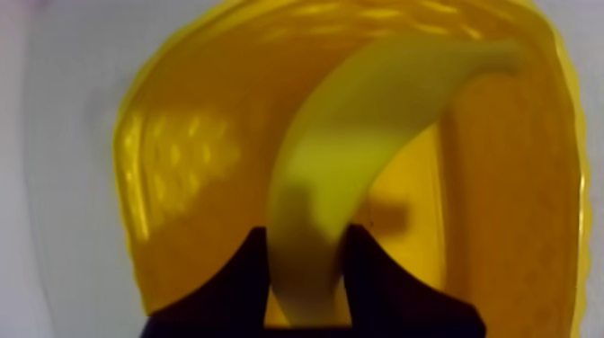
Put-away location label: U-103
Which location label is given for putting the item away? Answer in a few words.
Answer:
U-103
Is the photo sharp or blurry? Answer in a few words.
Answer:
Blurry.
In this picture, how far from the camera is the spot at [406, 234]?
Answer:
20.9 centimeters
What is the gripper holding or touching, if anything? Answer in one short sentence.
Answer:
The gripper is holding a banana.
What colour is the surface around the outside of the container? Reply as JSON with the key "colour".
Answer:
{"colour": "grey"}
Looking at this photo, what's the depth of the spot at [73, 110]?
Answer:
27.0 centimeters
